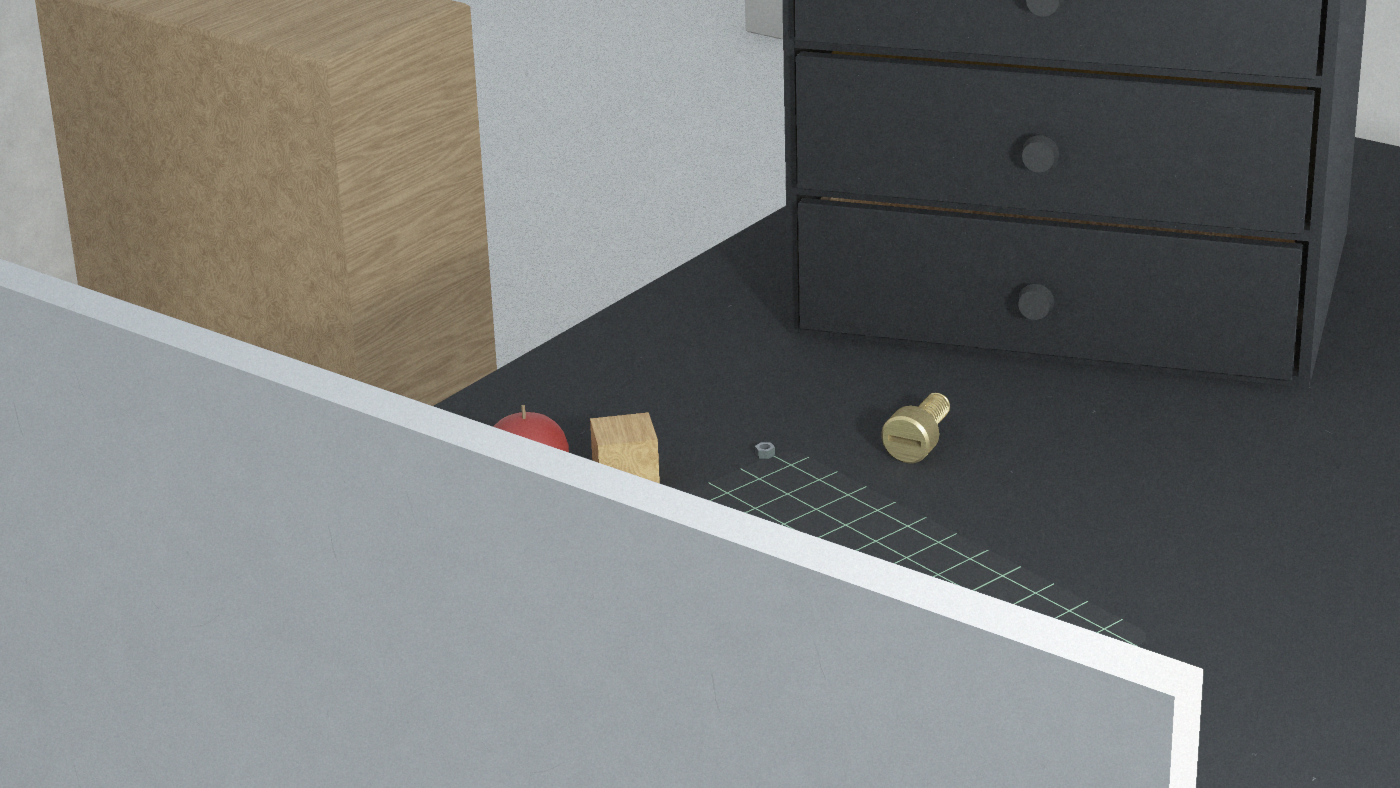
In three-dimensional space, how far apart are the nut at pixel (765, 450) and point (1319, 44), in m? Reply in plain English.
Approximately 0.50 meters.

What is the distance between the camera and the bolt at pixel (915, 429), in m? Reply in plain English.
Somewhere near 1.92 meters.

camera to the block at pixel (626, 444) distance pls
(in m) Reply in plain English.
Roughly 1.89 meters from the viewpoint.

Roughly how far is the block at pixel (626, 444) from the bolt at pixel (915, 429) in the actual scene, in m? Reply in plain English.
The distance is about 0.21 meters.

How far from the camera would you say the nut at pixel (765, 450) is, in m? Reply in plain English.
Roughly 1.94 meters.

distance from camera to point (1103, 341), in m? Reply in plain English.
Its depth is about 2.04 meters.

What's the z-distance of point (411, 556) from the camera, in m? Reply in plain English.
Somewhere near 1.10 meters.

depth from camera for point (1319, 44)
(in m) Reply in plain English.
Close to 1.94 meters.

